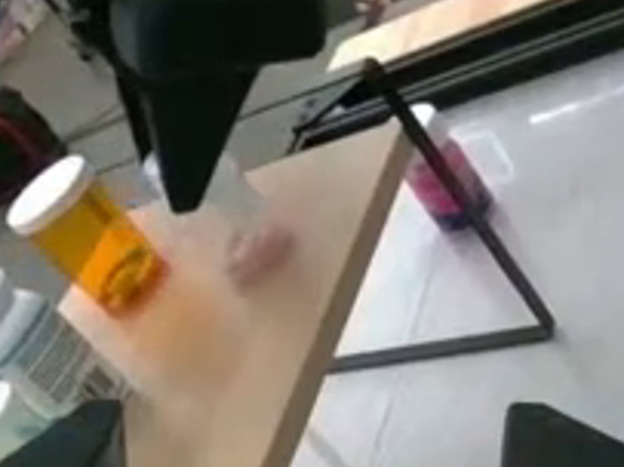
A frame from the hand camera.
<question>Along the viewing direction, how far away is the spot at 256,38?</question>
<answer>0.305m.</answer>
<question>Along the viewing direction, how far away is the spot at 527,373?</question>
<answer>0.502m.</answer>
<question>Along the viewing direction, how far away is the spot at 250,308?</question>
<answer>0.403m.</answer>
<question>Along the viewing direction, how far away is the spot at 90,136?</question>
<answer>3.770m.</answer>
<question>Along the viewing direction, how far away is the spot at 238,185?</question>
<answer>0.440m.</answer>
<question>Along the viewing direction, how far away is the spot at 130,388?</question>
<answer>0.411m.</answer>
